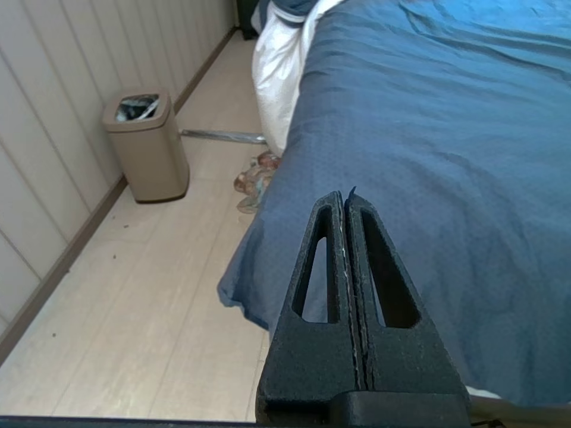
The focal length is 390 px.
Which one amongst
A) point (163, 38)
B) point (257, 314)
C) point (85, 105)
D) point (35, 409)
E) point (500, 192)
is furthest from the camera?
point (163, 38)

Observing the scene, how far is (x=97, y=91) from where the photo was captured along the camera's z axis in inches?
42.97

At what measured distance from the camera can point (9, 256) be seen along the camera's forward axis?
2.919 ft

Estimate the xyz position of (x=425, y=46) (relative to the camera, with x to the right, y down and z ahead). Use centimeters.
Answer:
(22.5, -26.8, 60.6)

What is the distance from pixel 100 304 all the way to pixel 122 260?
13.0 centimetres

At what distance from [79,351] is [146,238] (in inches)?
13.06

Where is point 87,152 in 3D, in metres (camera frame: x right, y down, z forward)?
(-0.537, -0.167, 1.078)

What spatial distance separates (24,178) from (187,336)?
1.679 feet

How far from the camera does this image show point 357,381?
6.8cm

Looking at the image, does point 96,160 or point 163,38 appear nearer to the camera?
point 96,160

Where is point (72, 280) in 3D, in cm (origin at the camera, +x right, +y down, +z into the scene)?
(-54.6, 17.2, 101.6)

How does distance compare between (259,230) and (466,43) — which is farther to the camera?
(466,43)

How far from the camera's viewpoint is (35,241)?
950 millimetres

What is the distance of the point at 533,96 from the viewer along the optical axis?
487 millimetres

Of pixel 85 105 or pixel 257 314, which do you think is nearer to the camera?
pixel 257 314

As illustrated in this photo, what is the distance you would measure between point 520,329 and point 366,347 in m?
0.38

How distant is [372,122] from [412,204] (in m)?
0.13

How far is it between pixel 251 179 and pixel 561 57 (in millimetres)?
849

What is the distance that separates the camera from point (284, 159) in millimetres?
438

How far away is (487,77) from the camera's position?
0.53m

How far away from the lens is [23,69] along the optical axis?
0.86 meters

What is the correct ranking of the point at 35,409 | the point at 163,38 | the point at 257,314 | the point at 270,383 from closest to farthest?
the point at 270,383 < the point at 257,314 < the point at 35,409 < the point at 163,38

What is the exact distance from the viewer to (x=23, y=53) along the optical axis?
858 mm
